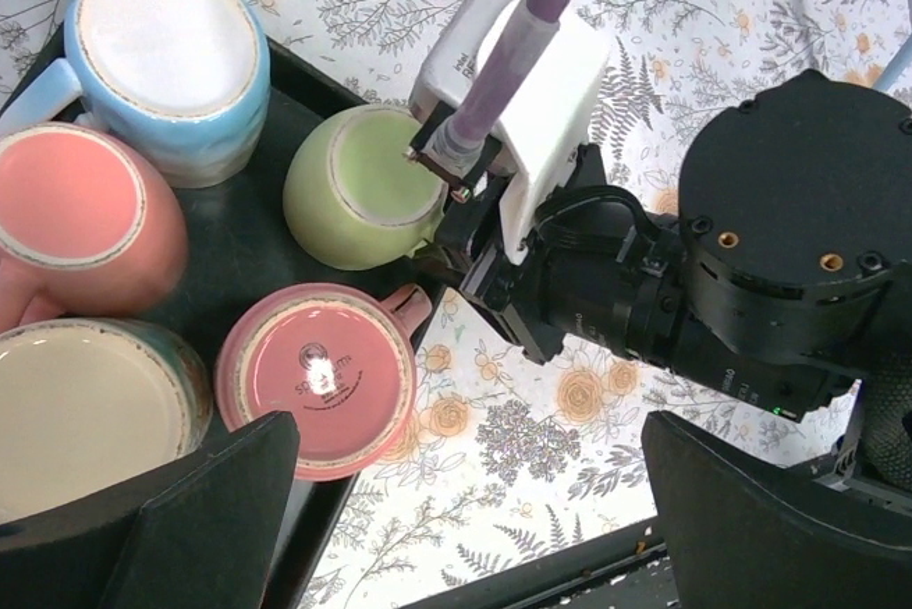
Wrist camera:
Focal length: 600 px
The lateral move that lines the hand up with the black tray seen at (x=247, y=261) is 14 cm to the left.
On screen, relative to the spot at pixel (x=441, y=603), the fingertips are higher.
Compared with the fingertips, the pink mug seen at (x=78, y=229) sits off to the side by 16 cm to the left.
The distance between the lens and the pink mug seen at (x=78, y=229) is 23 cm.
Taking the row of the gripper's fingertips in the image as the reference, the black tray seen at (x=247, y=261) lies above it.
